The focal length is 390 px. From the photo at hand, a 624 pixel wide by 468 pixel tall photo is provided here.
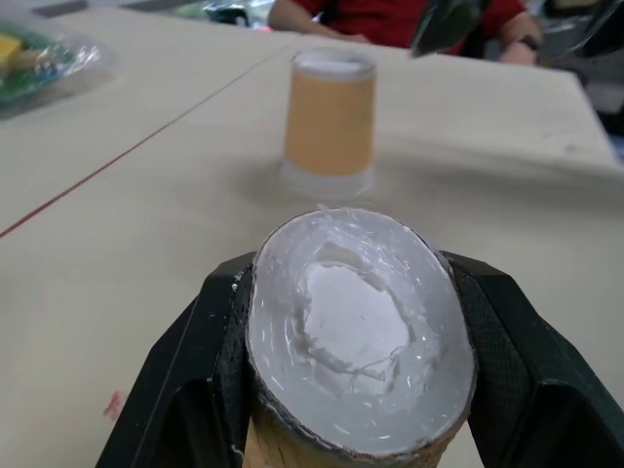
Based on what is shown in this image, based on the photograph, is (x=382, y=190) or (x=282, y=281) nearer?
(x=282, y=281)

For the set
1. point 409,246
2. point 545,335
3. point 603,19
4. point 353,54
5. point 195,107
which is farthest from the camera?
point 195,107

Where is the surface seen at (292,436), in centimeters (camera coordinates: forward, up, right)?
(6.3, -3.3, -0.3)

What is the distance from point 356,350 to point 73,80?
40.5 cm

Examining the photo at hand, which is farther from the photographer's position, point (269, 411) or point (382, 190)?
point (382, 190)

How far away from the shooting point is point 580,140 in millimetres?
366

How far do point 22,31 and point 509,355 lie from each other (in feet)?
1.470

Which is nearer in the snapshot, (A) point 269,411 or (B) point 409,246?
(A) point 269,411

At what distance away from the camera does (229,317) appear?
68 mm

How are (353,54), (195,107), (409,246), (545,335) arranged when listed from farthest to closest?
(195,107), (353,54), (409,246), (545,335)

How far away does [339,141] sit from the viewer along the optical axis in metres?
0.244

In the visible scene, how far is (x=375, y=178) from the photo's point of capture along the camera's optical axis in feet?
0.950

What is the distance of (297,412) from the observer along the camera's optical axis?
0.208 feet

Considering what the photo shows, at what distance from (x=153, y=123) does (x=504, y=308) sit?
1.088 ft

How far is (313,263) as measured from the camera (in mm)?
84

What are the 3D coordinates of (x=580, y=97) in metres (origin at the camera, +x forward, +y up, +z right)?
(0.460, 0.166, 0.324)

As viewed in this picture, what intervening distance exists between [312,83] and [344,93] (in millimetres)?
20

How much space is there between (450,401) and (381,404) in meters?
0.012

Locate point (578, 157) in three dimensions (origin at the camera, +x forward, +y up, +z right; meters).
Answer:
(0.339, 0.068, 0.237)

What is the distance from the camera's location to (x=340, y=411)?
64mm

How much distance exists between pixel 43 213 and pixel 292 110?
16.7 cm

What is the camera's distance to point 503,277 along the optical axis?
77 mm

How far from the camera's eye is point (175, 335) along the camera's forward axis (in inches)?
2.62
